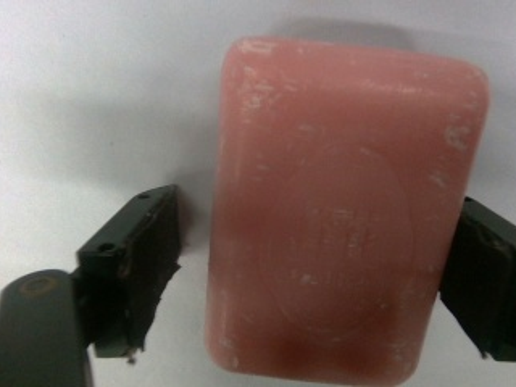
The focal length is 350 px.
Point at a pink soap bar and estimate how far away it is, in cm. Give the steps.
Location: (344, 215)
Edge pixels: (216, 201), (454, 227)
Span in pixels = √((454 - 216)² + (227 - 201)²) = 239 px
Actual span ≈ 4.5 cm
Depth = focal length · actual span / span in pixels = 350 · 4.5 / 239 = 6.6 cm
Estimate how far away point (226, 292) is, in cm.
7.0
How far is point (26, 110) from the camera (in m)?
0.093
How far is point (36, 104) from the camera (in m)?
0.093
